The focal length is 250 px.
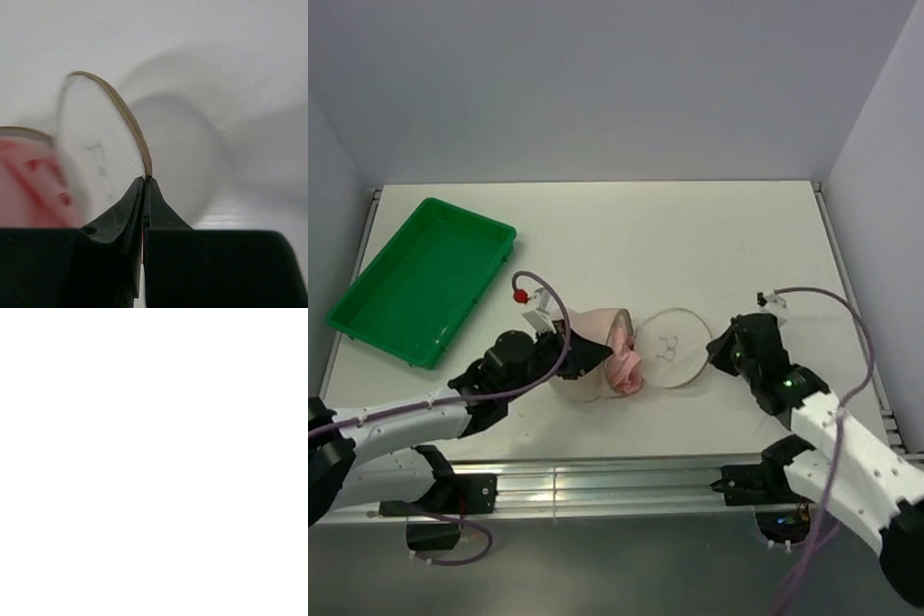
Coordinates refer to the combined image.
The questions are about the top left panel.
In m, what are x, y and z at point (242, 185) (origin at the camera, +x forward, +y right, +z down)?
(0.196, 0.069, 0.024)

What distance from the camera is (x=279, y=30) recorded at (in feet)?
0.585

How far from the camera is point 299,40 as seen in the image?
0.567 ft

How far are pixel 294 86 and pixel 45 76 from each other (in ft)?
0.851

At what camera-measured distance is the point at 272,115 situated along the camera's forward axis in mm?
184

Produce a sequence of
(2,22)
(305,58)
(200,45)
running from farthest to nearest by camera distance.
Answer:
1. (2,22)
2. (200,45)
3. (305,58)

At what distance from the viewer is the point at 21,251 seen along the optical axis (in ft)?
0.105

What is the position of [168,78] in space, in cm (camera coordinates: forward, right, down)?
(22.1, 1.3, -6.6)

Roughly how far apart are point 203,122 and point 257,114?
4.1cm

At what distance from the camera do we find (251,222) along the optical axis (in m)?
0.195

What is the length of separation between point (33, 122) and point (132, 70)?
5.98 inches

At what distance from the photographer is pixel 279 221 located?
0.185 meters

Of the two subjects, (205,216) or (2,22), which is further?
(2,22)

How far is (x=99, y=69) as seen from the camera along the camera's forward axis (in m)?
0.257

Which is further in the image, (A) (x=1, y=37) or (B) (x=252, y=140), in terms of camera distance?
(A) (x=1, y=37)

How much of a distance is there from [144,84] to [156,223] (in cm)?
17.5

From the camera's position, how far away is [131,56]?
238 millimetres
